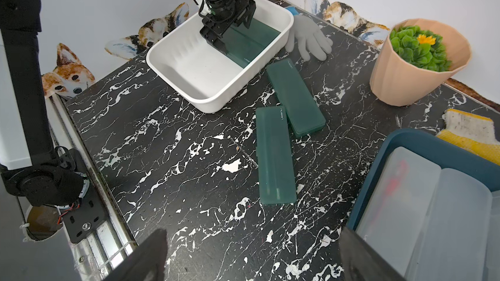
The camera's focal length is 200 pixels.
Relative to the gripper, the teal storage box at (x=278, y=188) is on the right.
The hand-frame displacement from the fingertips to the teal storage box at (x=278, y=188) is 0.043 m right, 0.171 m down and 0.217 m forward.
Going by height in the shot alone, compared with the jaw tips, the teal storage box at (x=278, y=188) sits higher.
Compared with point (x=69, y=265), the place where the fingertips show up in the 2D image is higher.
